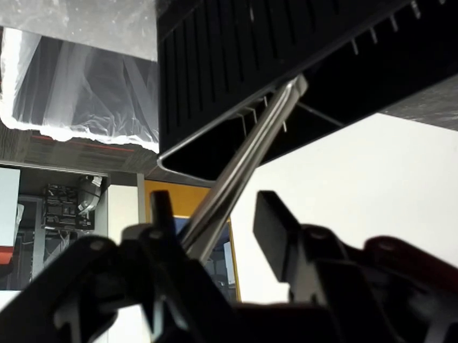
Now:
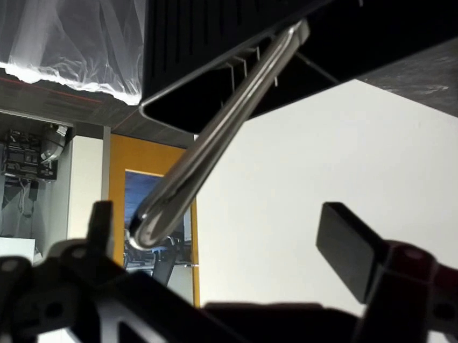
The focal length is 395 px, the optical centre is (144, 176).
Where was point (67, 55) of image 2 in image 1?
[96, 112]
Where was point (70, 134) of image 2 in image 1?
[105, 183]
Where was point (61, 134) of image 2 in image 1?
[96, 184]
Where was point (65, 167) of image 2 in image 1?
[102, 216]
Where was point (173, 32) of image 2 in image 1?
[183, 93]
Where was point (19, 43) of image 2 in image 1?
[51, 106]
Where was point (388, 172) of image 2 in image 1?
[429, 200]
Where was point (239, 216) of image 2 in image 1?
hidden
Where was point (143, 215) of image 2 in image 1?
moved
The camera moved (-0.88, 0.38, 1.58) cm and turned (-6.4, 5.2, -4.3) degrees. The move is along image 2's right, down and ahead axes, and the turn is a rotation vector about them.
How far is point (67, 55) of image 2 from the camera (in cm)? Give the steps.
Same point in image 1: (96, 112)
Lens distortion: small
With the camera's turn undone = (96, 112) rotated by (6.4, -5.2, 4.3) degrees = (64, 59)
Disparity in y = 59 - 55 = 4 px, too small to triangulate
Depth ~ 73.0 cm
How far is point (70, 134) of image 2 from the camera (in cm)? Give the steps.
Same point in image 1: (105, 183)
Lens distortion: small
With the camera's turn undone = (105, 183) rotated by (6.4, -5.2, 4.3) degrees = (69, 134)
Disparity in x = 69 - 70 = -1 px, too small to triangulate
Depth ~ 274.1 cm
